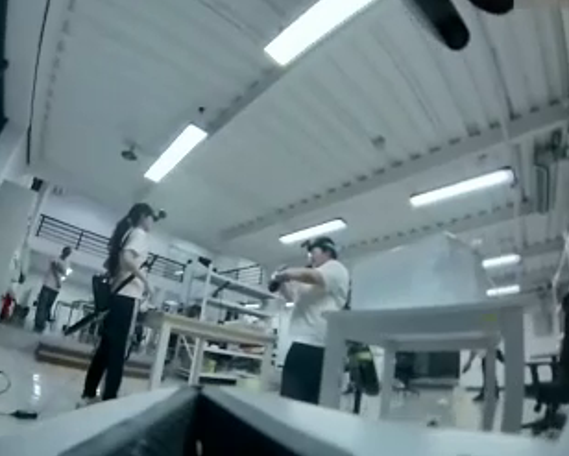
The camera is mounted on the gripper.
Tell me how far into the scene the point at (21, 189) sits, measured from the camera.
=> roughly 1964 millimeters
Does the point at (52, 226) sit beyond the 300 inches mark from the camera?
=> no
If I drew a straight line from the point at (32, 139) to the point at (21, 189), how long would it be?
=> roughly 1012 millimeters
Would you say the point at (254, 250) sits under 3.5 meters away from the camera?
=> no
